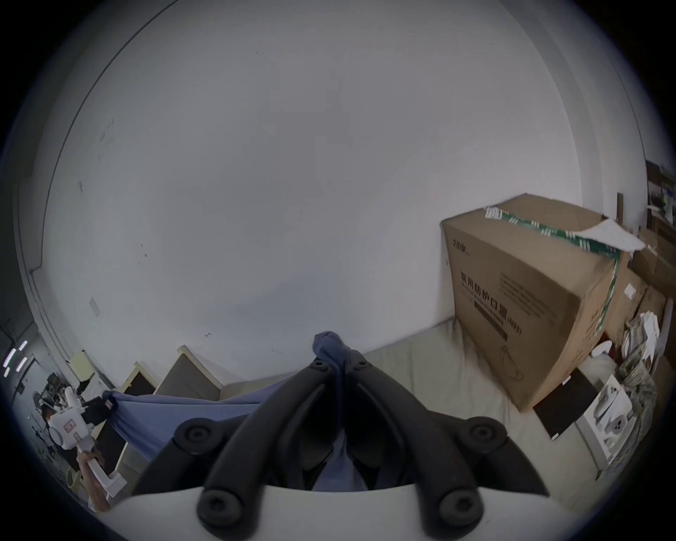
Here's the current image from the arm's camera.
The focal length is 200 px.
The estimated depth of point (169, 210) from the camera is 65.6 centimeters.
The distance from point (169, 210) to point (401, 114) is 103.3 centimeters.
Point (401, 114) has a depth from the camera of 56.4 centimeters.
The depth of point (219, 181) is 63.6 centimeters.
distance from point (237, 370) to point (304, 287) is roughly 73.3 centimeters
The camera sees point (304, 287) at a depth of 82.1 centimeters.
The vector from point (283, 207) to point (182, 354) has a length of 106.8 centimeters.
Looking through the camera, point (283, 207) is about 69.3 centimeters away.
